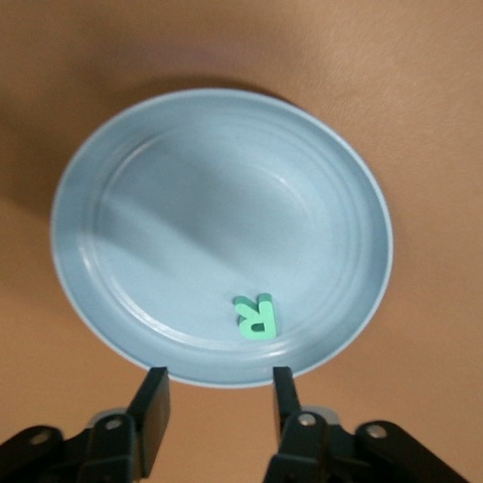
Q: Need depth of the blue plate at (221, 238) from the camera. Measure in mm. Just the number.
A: 237
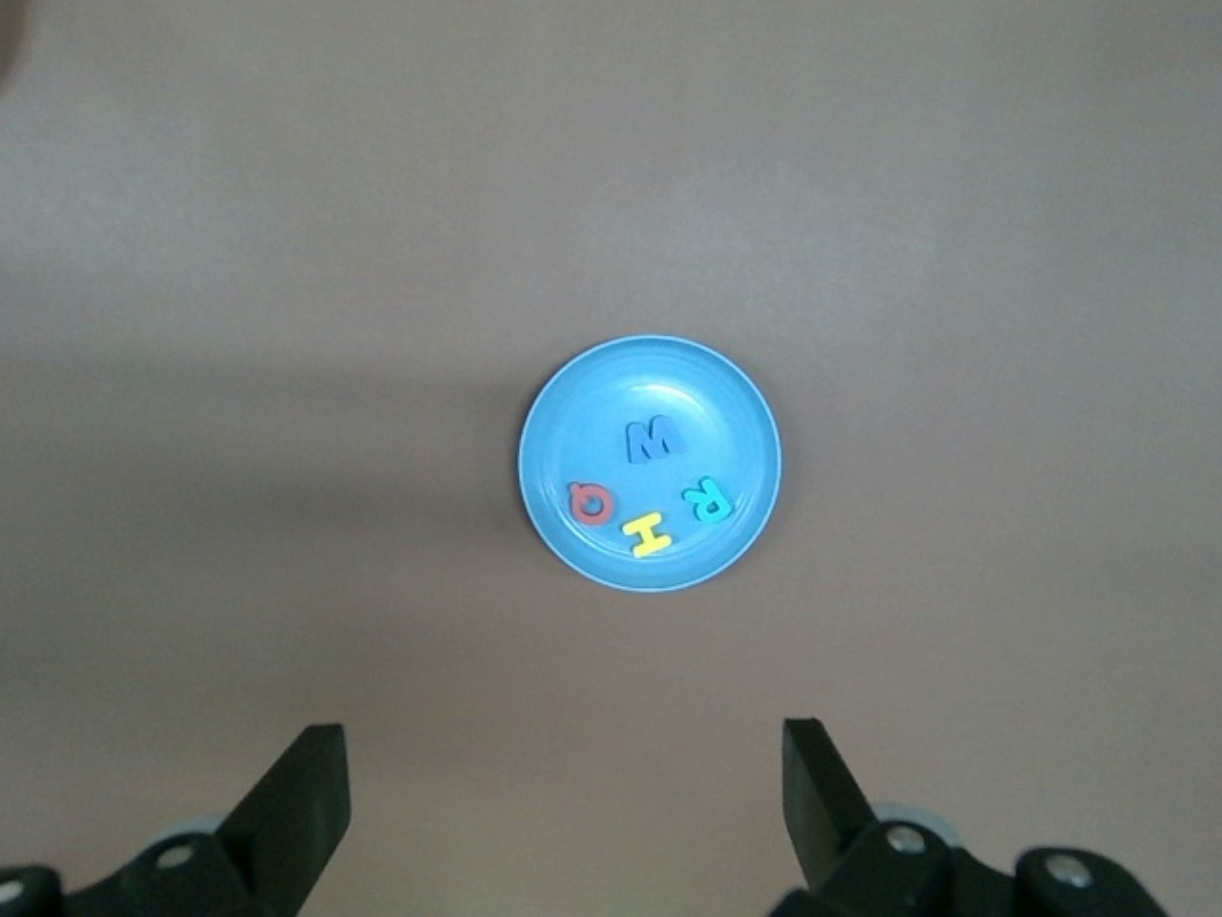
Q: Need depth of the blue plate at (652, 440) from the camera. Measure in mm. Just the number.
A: 569
